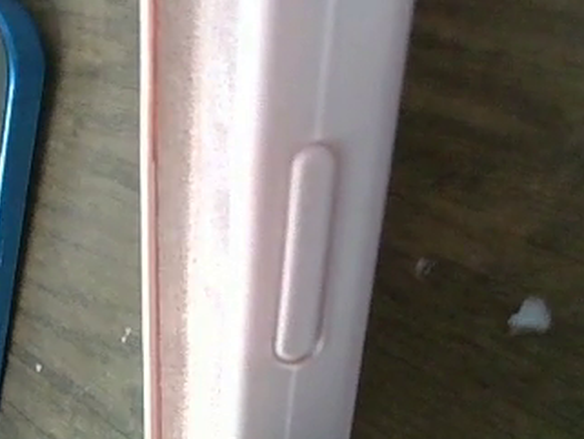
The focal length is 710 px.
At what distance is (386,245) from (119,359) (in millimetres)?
83

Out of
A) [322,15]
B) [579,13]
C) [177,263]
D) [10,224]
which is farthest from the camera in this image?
[10,224]

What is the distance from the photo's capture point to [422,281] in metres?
0.10

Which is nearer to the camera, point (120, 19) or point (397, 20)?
point (397, 20)

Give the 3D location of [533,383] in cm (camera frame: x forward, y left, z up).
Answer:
(9.6, -3.3, -2.2)

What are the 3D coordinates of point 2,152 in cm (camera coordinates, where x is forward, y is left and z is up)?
(15.8, 6.4, 1.5)

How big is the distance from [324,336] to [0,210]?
128 millimetres

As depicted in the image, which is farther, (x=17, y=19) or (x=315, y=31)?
(x=17, y=19)

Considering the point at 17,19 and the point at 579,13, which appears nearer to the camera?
the point at 579,13

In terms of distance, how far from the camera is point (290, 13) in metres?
0.05

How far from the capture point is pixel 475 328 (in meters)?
0.10

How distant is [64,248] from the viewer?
16.9 cm

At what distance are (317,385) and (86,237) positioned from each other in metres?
0.11

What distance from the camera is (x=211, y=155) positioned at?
110mm

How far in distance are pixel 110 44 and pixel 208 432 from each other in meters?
0.08

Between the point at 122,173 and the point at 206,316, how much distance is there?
0.04m

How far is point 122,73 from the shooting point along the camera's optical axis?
14.0cm

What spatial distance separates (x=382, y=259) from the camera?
0.354 ft

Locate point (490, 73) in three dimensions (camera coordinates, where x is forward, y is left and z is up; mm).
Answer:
(91, -25, 18)

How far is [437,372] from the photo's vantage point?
106mm

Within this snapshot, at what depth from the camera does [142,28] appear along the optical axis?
0.385 ft

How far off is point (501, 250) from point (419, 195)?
0.046 feet

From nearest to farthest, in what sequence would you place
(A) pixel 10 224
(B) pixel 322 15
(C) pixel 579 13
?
(B) pixel 322 15 < (C) pixel 579 13 < (A) pixel 10 224
